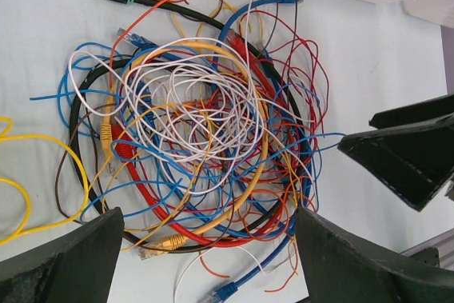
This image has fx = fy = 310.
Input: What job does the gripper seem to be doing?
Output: Possibly sorting or untangling cables.
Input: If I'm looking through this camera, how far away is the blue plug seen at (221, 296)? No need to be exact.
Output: 13 in
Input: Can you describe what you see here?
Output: A messy tangle of cables and thin wires in white, blue, red, yellow, orange and black sits on a white surface. Some of the cables end in blue or yellow plugs, and a separate yellow cable loops at the left. Dark gripper parts reach in from the right and the bottom.
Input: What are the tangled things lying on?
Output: They are lying on a white surface.
